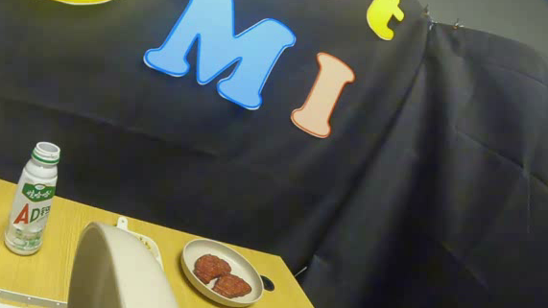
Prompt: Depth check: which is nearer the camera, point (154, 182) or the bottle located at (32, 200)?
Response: bottle located at (32, 200)

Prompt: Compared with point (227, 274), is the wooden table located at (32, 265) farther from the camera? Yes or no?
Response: No.

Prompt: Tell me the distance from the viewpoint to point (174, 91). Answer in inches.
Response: 28.9

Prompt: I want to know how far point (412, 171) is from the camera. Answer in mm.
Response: 1097

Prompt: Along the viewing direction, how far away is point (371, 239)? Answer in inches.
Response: 42.2

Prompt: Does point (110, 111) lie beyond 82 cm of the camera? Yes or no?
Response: No.

